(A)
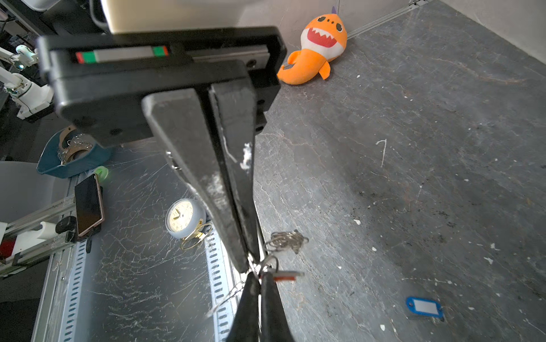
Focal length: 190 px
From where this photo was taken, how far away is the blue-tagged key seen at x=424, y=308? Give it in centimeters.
30.6cm
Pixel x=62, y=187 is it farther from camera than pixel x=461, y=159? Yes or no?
yes
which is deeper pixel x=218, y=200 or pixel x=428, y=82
pixel x=428, y=82
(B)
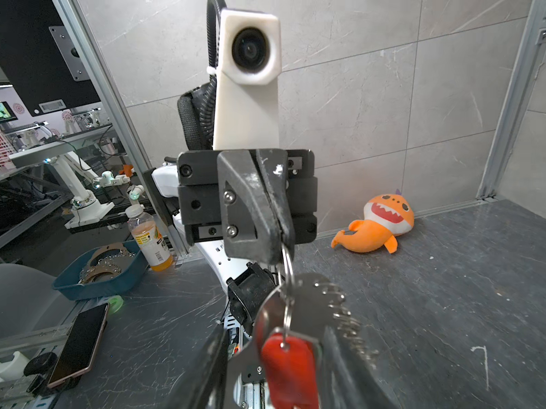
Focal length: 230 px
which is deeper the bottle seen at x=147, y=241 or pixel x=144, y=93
the bottle seen at x=147, y=241
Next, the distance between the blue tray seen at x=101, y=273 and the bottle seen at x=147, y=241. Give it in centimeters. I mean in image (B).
19.4cm
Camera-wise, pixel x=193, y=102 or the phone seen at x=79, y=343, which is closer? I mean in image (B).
pixel x=193, y=102
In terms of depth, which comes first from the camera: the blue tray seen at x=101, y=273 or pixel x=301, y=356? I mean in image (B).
pixel x=301, y=356
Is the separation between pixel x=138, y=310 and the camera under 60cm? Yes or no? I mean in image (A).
yes
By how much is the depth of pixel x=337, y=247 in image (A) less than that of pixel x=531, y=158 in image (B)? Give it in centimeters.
24.7cm
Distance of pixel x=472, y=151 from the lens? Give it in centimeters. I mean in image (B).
69.7cm
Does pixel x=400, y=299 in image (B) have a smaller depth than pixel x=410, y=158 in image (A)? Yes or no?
no
